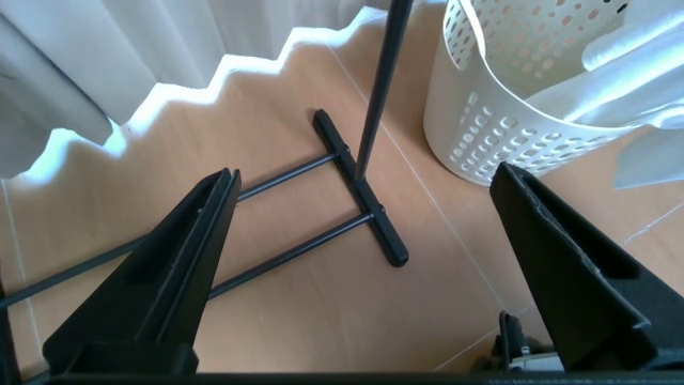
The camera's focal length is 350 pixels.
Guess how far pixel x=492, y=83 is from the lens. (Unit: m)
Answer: About 0.518 meters from the camera.
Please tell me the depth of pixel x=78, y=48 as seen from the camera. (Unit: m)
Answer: Pixel x=78, y=48 sits about 0.608 meters away.
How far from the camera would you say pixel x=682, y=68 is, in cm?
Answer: Maybe 52.6 centimeters.
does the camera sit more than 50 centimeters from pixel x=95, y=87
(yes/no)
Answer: Yes.
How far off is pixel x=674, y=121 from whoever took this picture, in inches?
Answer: Estimated at 19.5 inches.
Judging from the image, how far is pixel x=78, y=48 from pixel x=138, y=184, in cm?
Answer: Somewhere around 28.7 centimeters.
